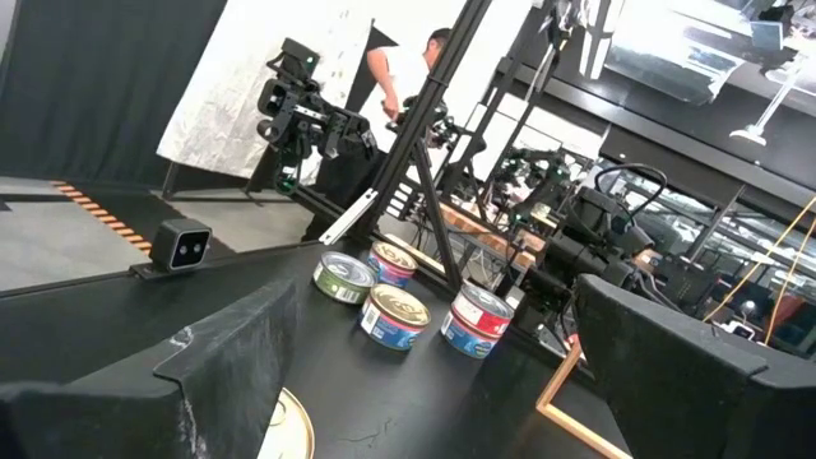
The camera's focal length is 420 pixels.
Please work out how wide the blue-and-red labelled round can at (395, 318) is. 8.1 centimeters
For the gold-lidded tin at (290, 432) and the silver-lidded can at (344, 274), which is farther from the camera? the silver-lidded can
